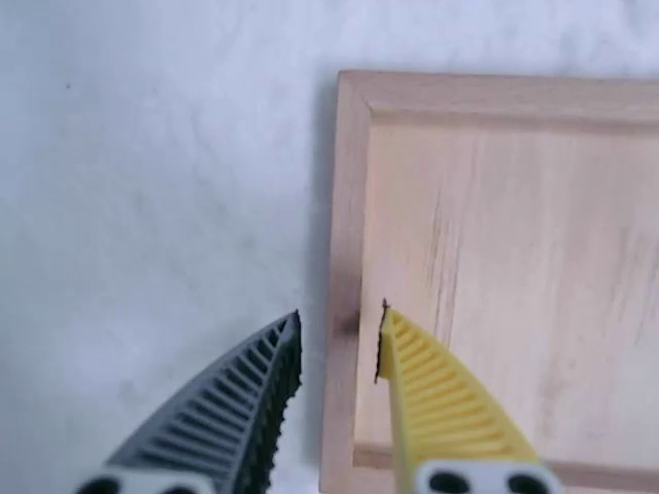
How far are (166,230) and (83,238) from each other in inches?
0.98

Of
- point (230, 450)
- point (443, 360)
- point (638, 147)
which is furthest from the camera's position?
point (638, 147)

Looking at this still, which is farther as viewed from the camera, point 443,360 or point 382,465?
point 382,465

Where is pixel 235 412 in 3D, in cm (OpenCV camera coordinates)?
(-1.9, 3.3, 9.3)

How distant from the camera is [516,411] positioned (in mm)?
137

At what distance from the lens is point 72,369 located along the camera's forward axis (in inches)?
5.63

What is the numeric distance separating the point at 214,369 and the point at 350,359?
0.146 feet

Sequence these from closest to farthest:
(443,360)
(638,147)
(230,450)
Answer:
(230,450) → (443,360) → (638,147)

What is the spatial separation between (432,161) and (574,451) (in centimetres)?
9.5

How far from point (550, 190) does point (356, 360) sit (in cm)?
7.2

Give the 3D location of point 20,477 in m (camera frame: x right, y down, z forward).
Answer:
(-0.100, 0.074, 0.150)

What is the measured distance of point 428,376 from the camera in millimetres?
100

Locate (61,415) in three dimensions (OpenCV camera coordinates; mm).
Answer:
(-84, 52, 146)

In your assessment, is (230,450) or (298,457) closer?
(230,450)

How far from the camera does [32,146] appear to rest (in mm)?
134

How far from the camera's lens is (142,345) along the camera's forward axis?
14.1cm

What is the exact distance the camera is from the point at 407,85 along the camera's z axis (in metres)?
0.122

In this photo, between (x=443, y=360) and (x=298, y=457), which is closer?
(x=443, y=360)

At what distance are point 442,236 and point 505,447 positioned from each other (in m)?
0.063

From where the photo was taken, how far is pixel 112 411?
0.474ft

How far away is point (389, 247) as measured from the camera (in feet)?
0.434

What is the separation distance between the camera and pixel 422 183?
5.09 inches
